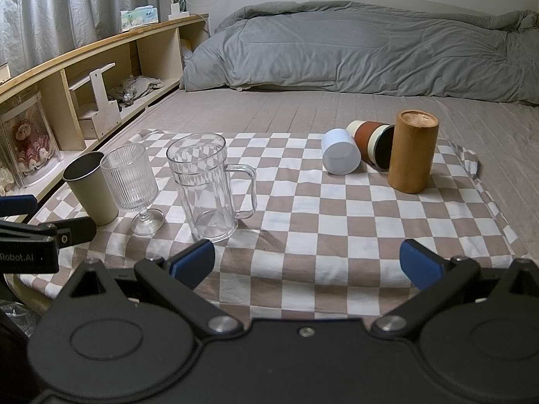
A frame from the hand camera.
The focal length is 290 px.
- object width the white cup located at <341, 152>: 6.1 centimeters
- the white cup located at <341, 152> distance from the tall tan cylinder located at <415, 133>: 13.2 centimeters
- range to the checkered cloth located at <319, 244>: 36.2 centimeters
